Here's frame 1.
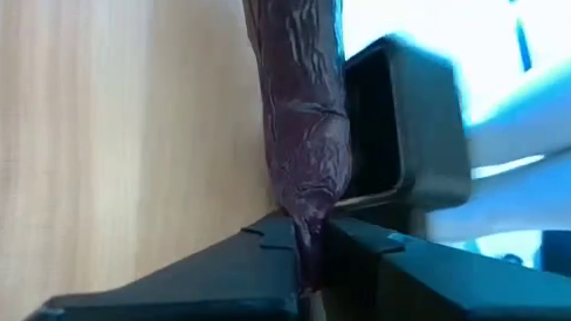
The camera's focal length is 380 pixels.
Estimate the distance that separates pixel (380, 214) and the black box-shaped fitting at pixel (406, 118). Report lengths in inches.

1.2 inches

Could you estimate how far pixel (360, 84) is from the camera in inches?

5.1 inches

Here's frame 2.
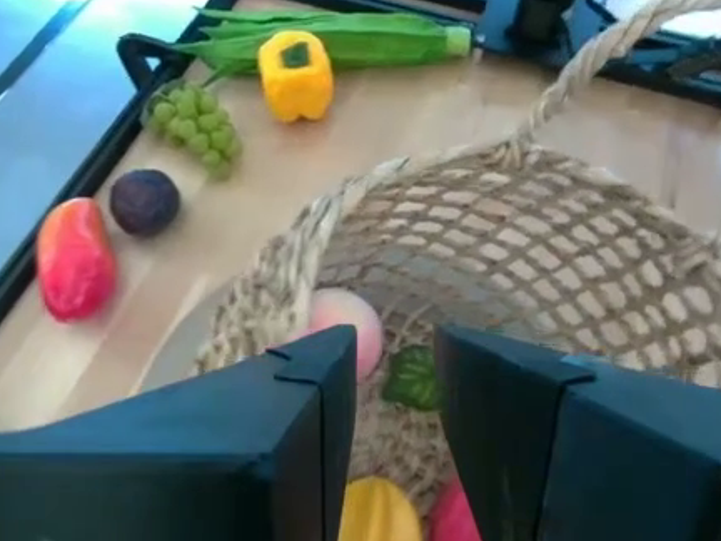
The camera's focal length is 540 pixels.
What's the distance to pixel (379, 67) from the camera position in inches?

24.7 inches

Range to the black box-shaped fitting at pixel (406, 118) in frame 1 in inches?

4.5 inches

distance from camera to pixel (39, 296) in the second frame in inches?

19.4 inches

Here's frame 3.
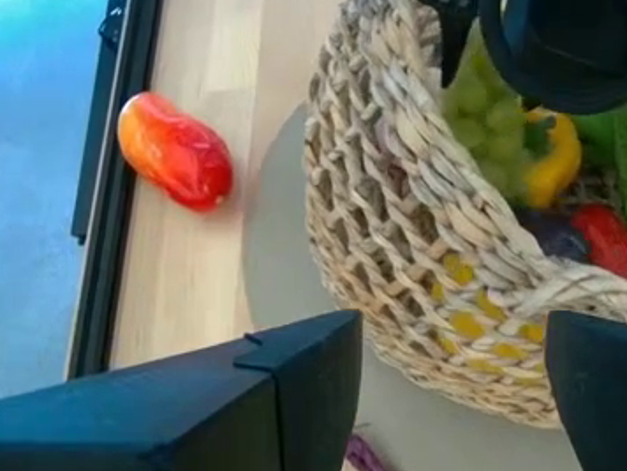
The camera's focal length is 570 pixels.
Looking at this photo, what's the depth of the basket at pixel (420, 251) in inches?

9.2 inches

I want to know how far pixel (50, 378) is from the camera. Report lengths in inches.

51.1 inches

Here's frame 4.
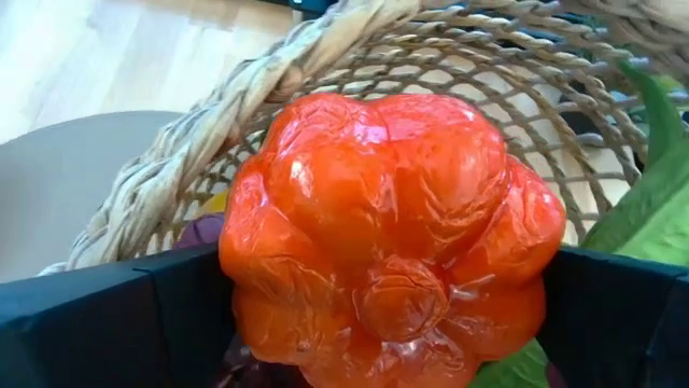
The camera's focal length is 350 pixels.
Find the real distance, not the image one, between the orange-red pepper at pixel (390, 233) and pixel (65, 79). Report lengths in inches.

15.6 inches

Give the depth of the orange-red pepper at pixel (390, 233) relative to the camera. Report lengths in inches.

2.8 inches

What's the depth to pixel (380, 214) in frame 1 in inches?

4.8 inches

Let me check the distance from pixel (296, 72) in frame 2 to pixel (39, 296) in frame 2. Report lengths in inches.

12.9 inches

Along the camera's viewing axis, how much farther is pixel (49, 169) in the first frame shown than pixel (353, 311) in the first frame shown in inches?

1.4 inches

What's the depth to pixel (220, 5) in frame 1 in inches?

6.1 inches

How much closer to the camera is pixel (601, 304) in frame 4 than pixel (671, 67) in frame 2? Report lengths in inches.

20.0 inches

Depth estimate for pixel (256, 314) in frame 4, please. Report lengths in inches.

3.1 inches

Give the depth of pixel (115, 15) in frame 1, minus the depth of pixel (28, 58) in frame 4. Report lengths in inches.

-7.8 inches

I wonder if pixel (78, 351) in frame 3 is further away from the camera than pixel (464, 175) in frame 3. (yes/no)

yes

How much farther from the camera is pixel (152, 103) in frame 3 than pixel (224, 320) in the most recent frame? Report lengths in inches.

16.0 inches

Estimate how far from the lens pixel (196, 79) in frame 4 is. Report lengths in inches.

13.7 inches

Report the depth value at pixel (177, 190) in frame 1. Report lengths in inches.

4.9 inches

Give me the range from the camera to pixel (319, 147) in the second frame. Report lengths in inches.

22.6 inches

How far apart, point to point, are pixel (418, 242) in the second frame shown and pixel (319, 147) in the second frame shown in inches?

7.7 inches

